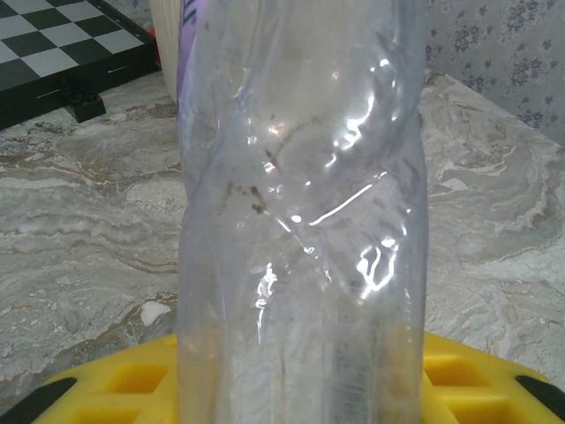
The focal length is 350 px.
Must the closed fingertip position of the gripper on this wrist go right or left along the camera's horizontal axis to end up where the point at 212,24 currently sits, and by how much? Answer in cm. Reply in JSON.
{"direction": "left", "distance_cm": 1.7}

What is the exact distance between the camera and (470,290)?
33.4cm

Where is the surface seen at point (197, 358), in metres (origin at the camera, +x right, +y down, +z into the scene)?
(-0.016, 0.026, 0.061)

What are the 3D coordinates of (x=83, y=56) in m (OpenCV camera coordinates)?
(-0.222, -0.171, 0.374)

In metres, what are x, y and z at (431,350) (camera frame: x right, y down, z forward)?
(0.030, 0.029, 0.072)

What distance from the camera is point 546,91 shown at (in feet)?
1.84

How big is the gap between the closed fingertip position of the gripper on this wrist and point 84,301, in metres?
0.24

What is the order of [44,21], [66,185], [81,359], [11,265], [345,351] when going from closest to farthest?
1. [345,351]
2. [81,359]
3. [11,265]
4. [66,185]
5. [44,21]

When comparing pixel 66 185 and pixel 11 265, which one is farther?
pixel 66 185

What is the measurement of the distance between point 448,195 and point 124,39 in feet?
1.40

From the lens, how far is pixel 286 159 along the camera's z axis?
68mm

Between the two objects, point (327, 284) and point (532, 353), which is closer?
point (327, 284)

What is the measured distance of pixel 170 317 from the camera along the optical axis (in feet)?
0.89

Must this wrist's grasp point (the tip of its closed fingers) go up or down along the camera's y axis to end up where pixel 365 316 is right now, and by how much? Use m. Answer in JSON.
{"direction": "up", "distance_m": 0.016}

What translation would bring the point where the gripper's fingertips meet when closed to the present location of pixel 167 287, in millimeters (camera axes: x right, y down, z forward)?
(-99, 26, 191)

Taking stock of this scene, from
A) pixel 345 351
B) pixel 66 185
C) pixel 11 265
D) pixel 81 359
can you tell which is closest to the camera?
pixel 345 351

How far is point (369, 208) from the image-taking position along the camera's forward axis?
0.07 metres

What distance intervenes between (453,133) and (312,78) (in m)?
0.48

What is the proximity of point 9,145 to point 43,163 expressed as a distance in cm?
4.3

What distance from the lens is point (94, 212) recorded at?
312 mm

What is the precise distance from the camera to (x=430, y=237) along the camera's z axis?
365mm

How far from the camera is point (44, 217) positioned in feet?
0.98

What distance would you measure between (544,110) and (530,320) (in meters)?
0.42

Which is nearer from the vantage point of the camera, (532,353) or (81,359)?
(81,359)

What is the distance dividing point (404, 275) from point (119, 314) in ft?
0.85

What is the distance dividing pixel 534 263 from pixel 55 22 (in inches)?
23.86

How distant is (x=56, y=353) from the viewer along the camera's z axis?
241mm
